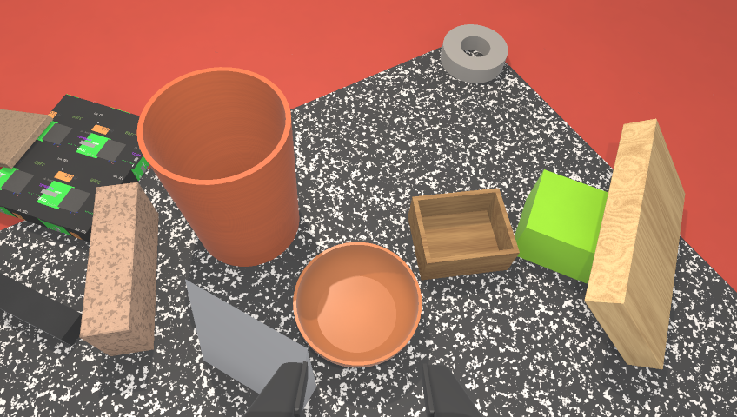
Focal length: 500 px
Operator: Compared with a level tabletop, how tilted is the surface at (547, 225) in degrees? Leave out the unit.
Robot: 0
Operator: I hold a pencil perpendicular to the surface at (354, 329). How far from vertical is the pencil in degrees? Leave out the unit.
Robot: 0
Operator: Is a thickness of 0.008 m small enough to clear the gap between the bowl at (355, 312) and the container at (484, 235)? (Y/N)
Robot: Y
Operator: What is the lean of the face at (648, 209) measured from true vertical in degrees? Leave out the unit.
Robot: 42
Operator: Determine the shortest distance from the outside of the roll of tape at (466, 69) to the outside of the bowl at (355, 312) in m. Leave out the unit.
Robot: 0.236
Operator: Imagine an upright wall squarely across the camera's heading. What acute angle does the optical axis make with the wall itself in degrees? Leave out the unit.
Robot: 30
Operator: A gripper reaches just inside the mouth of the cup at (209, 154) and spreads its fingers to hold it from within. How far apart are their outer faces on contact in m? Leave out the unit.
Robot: 0.091
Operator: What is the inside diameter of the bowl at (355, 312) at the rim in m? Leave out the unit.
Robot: 0.090
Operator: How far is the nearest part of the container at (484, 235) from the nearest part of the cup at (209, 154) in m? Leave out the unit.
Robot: 0.096
